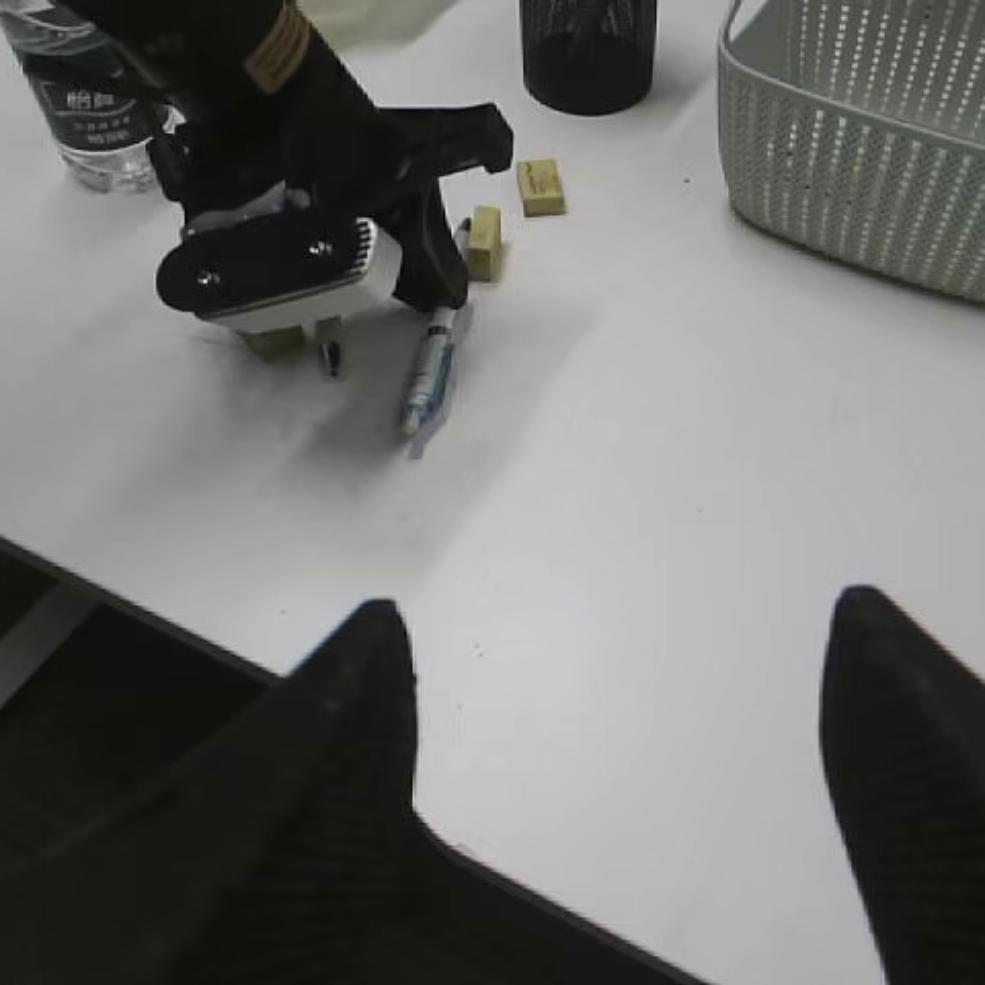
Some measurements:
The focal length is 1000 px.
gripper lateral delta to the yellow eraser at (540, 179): left: 3.5 centimetres
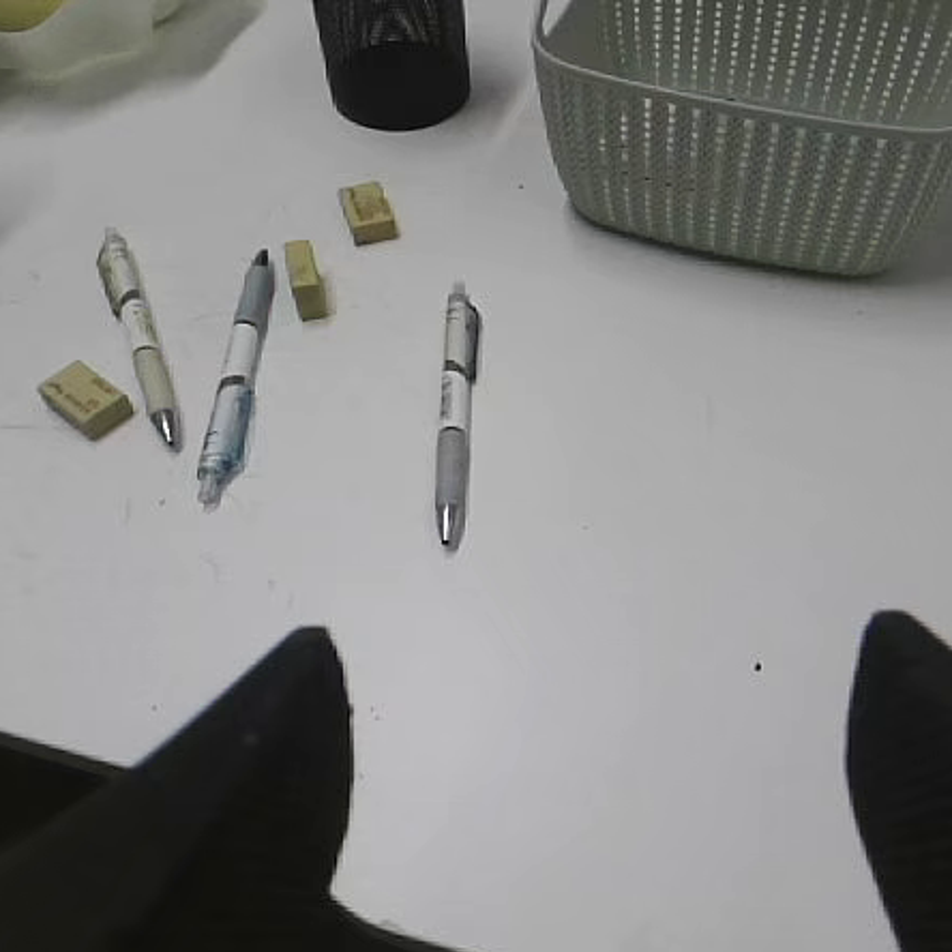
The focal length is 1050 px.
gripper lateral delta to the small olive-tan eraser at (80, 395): left: 20.8 centimetres
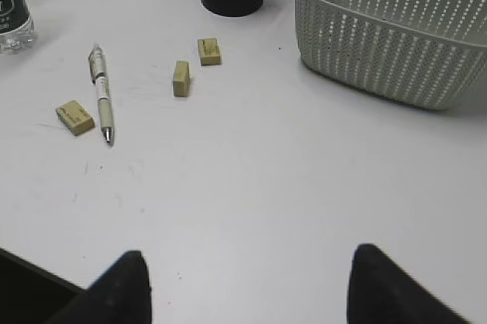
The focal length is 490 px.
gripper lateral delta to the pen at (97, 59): left: 15.3 centimetres
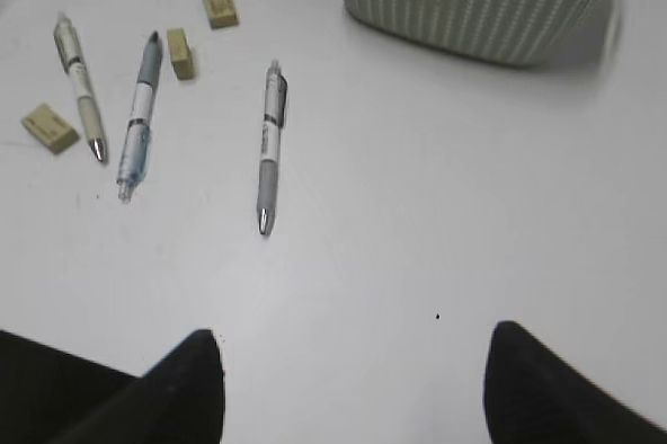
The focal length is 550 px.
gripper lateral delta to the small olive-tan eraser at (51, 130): left: 20.3 centimetres
